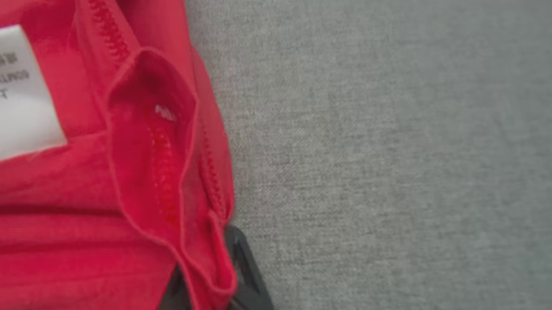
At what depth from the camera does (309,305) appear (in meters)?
0.088

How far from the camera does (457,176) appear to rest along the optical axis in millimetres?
107

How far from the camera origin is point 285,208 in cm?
10.2

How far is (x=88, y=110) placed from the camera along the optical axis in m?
0.116

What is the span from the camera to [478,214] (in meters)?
0.101

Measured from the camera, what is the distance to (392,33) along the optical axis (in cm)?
14.0

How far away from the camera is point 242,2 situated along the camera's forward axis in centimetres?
15.1

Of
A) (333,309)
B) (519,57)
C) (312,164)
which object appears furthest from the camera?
(519,57)

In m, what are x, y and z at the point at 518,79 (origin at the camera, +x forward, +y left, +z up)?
(0.128, -0.073, 0.022)

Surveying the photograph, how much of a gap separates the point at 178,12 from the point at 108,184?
0.071 meters

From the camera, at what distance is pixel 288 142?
0.374 ft

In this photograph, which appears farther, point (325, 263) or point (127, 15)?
point (127, 15)

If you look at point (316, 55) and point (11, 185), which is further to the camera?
point (316, 55)

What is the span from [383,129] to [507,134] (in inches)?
1.32

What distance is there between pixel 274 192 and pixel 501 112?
71mm

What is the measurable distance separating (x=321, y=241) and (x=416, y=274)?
24mm

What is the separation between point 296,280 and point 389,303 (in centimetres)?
2.3

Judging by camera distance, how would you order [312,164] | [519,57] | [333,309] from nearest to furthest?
[333,309]
[312,164]
[519,57]

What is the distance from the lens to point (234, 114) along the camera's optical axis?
0.119 meters

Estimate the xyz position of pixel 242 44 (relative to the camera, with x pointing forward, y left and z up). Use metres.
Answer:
(0.137, 0.013, 0.040)

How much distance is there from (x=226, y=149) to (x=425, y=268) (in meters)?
0.062

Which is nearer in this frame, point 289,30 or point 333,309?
point 333,309

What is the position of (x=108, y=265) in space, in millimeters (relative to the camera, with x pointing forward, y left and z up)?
(92, 47, -31)
